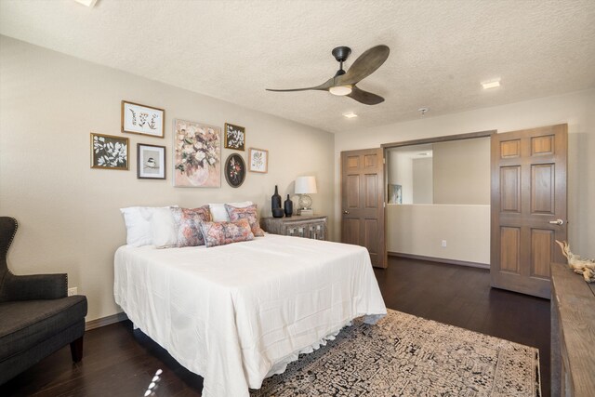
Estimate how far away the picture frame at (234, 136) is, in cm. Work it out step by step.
Edges: (234, 124), (234, 150)
Physical span ≈ 35.9 cm
Span in the image = 150 - 124 = 26 px
Focal length ≈ 270 px
Distance = focal length × physical span / span in the image = 270 × 35.9 / 26 = 372.8 cm
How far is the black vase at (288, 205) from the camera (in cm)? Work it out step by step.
Edges: (288, 194), (288, 217)
Physical span ≈ 36.5 cm
Span in the image = 217 - 194 = 23 px
Distance = focal length × physical span / span in the image = 270 × 36.5 / 23 = 428.5 cm
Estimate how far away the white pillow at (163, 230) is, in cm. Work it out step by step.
Edges: (161, 207), (164, 247)
Physical span ≈ 38.6 cm
Span in the image = √((164 - 161)² + (247 - 207)²) = 40 px
Distance = focal length × physical span / span in the image = 270 × 38.6 / 40 = 260.6 cm
